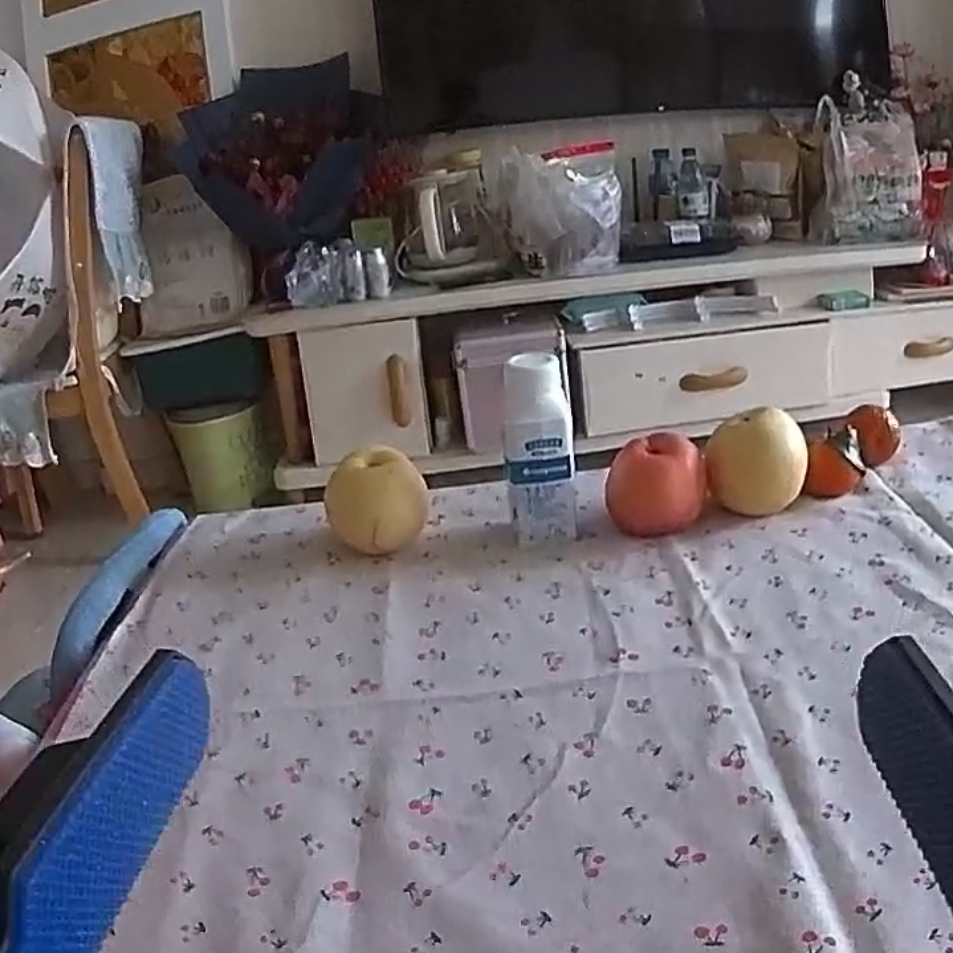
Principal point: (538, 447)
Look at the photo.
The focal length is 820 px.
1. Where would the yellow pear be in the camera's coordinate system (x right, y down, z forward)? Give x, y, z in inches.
(-4.5, 2.1, 23.0)
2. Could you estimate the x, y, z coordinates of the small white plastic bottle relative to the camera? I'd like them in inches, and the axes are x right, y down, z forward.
(0.3, 0.6, 22.6)
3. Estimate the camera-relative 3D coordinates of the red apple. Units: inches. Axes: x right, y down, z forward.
(3.4, 1.6, 22.5)
